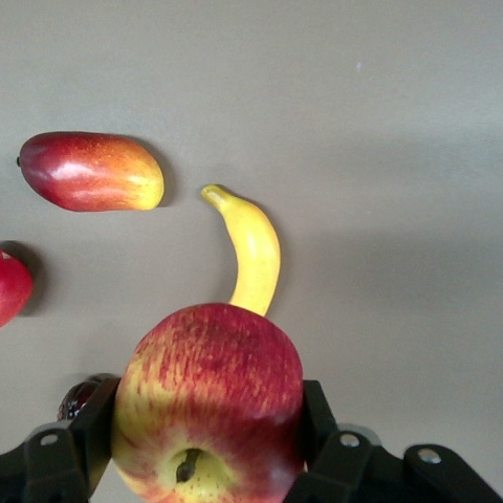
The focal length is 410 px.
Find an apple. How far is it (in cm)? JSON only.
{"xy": [208, 406], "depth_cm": 12.4}
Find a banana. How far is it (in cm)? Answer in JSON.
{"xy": [249, 227], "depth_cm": 34.6}
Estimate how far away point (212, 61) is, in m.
0.34
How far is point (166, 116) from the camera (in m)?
0.36
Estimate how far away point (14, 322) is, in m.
0.42
